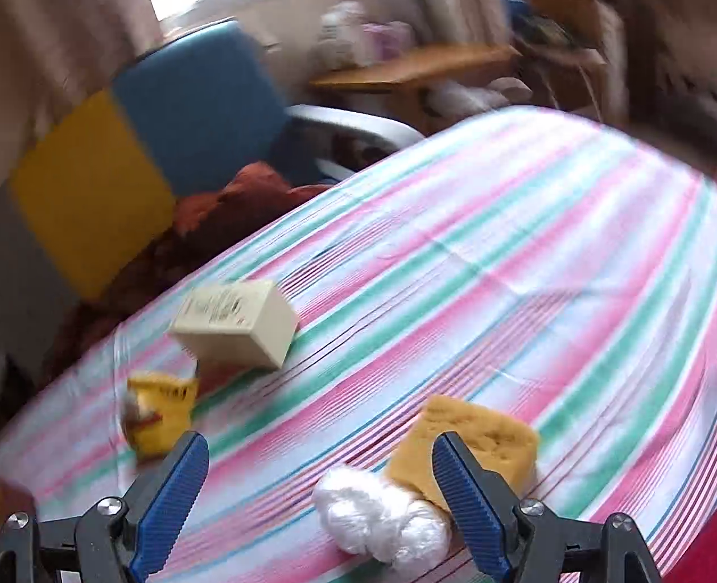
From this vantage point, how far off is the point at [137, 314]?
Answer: Around 42.6 cm.
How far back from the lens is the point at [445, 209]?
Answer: Around 35.2 cm.
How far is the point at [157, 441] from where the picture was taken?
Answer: Around 21.8 cm.
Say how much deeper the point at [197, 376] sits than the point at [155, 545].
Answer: Around 23.4 cm.
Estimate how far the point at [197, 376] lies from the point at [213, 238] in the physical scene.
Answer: Around 27.3 cm.
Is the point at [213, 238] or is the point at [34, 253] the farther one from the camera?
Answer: The point at [34, 253].
